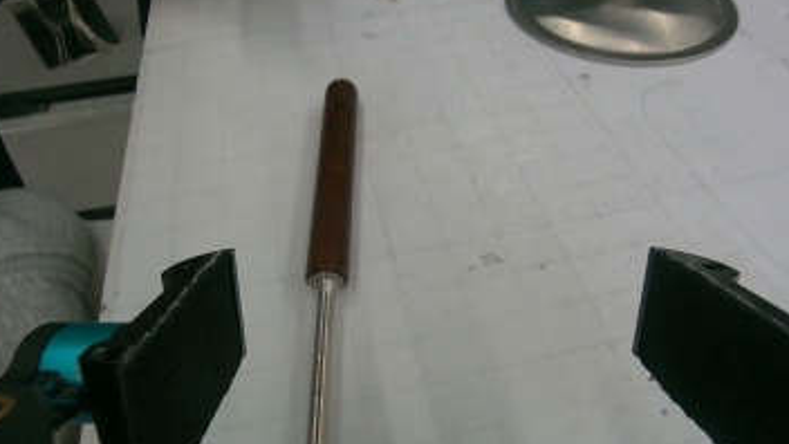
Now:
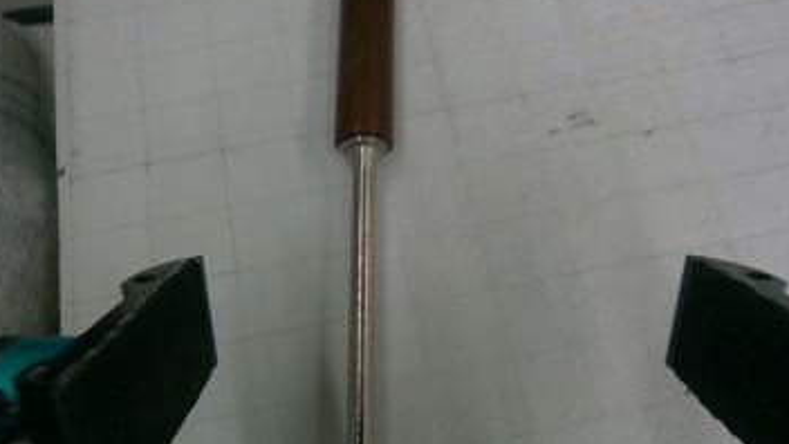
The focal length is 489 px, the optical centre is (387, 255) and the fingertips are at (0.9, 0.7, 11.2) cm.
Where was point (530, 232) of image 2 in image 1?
[454, 340]
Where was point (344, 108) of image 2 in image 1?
[312, 255]
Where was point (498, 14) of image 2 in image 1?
[429, 193]
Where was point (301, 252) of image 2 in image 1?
[277, 360]
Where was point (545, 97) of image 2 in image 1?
[464, 245]
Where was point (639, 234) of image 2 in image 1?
[540, 338]
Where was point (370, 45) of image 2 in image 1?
[333, 213]
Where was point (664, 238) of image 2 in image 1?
[559, 341]
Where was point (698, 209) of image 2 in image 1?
[583, 318]
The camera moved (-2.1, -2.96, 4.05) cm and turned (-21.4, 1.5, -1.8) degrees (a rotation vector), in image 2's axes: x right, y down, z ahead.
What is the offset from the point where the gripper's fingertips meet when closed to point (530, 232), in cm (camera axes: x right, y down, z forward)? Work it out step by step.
In image 1: (454, 340)
Lens distortion: small
Corrected for the turn = (454, 340) rotated by (21.4, -1.5, 1.8) degrees = (441, 157)
Shift in x = 441 - 530 = -89 px
Pixels from centre = 441 - 387 = 54 px
Depth = (focal length * move right - pixels from centre * move ahead) / shift = (489 * (-2.1) - 54 * 4.05) / (-89) = (-1026.9 - 218.7) / (-89) = -1245.6 / (-89) = 14.0 cm
Right of the camera = (x - centre x) * depth / focal length = (530 - 387) * 14.0 / 489 = 4.1 cm
Down from the camera = (y - centre y) * depth / focal length = (232 - 255) * 14.0 / 489 = -0.7 cm
From the fingertips = (right, down, depth) - fingertips = (4.1, -0.7, 14.0) - (0.9, 0.7, 11.2) = (3.2, -1.4, 2.8) cm
Between the fingers? no
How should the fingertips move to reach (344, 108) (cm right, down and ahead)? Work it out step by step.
In image 1: (312, 255)
Lens distortion: small
Corrected for the turn = (312, 255) rotated by (21.4, -1.5, 1.8) degrees = (296, 60)
Shift in x = 296 - 344 = -48 px
Pixels from centre = 296 - 387 = -91 px
Depth = (focal length * move right - pixels from centre * move ahead) / shift = (489 * (-2.1) - (-91) * 4.05) / (-48) = (-1026.9 - (-368.55)) / (-48) = -658.35 / (-48) = 13.7 cm
Right of the camera = (x - centre x) * depth / focal length = (344 - 387) * 13.7 / 489 = -1.2 cm
Down from the camera = (y - centre y) * depth / focal length = (108 - 255) * 13.7 / 489 = -4.1 cm
From the fingertips = (right, down, depth) - fingertips = (-1.2, -4.1, 13.7) - (0.9, 0.7, 11.2) = (-2.1, -4.8, 2.5) cm
Between the fingers? no
